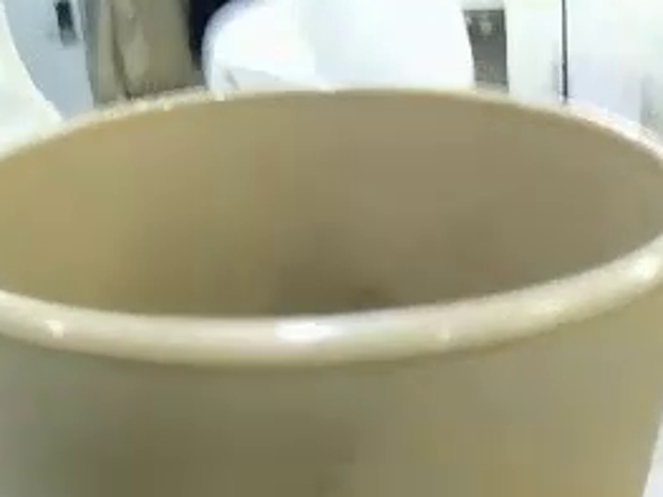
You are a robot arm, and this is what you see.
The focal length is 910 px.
Compute the depth difference, the spot at column 71, row 56 minus the spot at column 298, row 3. -> The difference in camera distance, the spot at column 71, row 56 minus the spot at column 298, row 3, is 3.42 m.
Depth of the spot at column 533, row 87 from the viewer? -> Looking through the camera, the spot at column 533, row 87 is about 4.09 m away.
How far away from the viewer does the spot at column 654, row 104 sit? -> Along the camera's viewing axis, the spot at column 654, row 104 is 4.06 m out.
Depth reading at the spot at column 538, row 92? -> By my estimate, the spot at column 538, row 92 is 4.10 m from the camera.
The spot at column 298, row 3 and the spot at column 656, row 16: distance? -> distance from the spot at column 298, row 3 to the spot at column 656, row 16 is roughly 3.84 m
Can you tell if the spot at column 656, row 16 is more than 1.9 m away from the camera? (Y/N) -> Y
Tell me the distance from the viewpoint to the spot at column 46, row 66. -> In this image, the depth of the spot at column 46, row 66 is roughly 3.96 m.
